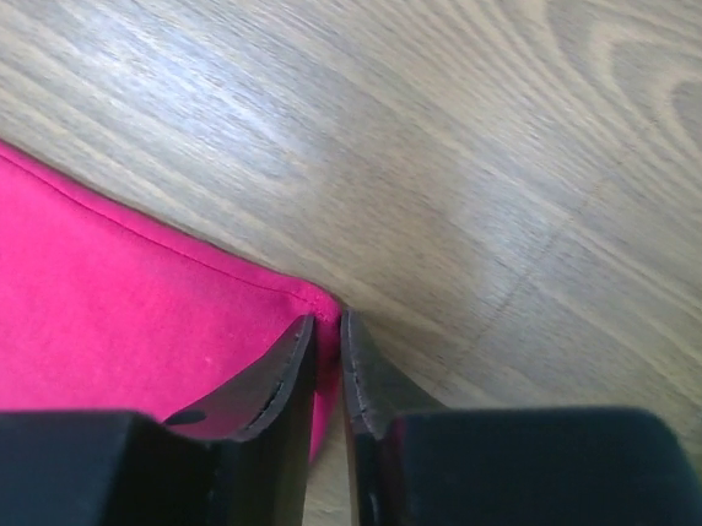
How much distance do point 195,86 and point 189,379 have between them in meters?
0.092

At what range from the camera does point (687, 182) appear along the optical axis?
0.136 m

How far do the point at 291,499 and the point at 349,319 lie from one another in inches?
2.08

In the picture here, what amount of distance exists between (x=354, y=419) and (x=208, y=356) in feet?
0.310

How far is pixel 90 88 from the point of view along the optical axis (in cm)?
14.7

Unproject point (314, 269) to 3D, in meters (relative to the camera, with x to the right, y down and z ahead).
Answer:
(-0.011, 0.002, 0.150)

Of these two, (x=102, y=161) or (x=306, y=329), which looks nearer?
(x=306, y=329)

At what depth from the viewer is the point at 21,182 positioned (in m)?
0.152

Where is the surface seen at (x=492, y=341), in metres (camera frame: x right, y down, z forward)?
(0.043, 0.024, 0.149)

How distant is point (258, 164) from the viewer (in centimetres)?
14.6

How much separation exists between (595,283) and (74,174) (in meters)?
0.164

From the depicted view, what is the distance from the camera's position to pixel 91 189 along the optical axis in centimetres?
15.2

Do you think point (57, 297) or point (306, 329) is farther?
point (57, 297)

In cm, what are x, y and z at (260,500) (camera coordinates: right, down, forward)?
(-1.2, 3.1, 6.3)

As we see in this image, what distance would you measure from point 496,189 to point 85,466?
5.10 inches

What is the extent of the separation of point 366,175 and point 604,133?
68 mm

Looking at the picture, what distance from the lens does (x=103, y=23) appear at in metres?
0.143

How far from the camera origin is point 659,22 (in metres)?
0.130

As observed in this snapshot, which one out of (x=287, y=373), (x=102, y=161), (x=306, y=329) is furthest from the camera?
(x=102, y=161)

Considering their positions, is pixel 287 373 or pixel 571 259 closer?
pixel 287 373

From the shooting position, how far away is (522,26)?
0.133 m

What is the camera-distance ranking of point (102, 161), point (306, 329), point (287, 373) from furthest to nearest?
point (102, 161) → point (306, 329) → point (287, 373)

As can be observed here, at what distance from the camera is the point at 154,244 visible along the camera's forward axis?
15.1 centimetres
